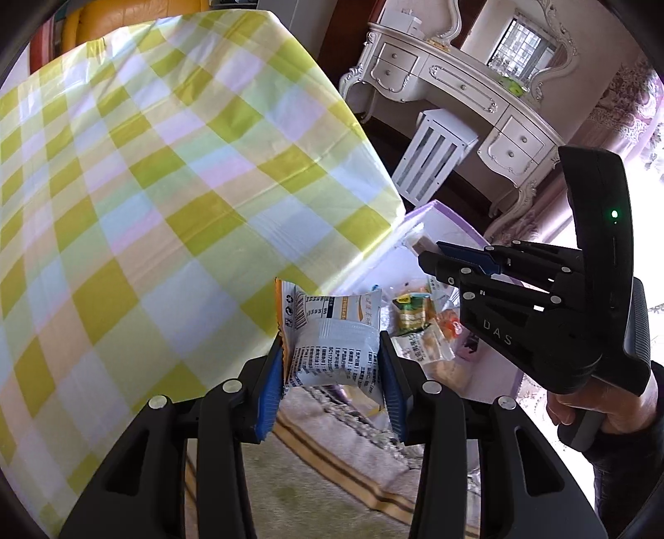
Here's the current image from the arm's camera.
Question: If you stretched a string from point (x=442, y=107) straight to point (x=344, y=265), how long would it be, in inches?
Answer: Approximately 60.5 in.

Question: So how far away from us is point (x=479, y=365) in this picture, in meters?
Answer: The camera is 0.347 m from point (x=479, y=365).

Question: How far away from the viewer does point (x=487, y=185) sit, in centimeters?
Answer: Somewhere near 142.2 cm.

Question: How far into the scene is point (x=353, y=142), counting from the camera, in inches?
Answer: It's roughly 10.2 in from the lens.

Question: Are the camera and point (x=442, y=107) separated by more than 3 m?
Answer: No.

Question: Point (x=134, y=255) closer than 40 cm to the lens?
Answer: Yes.

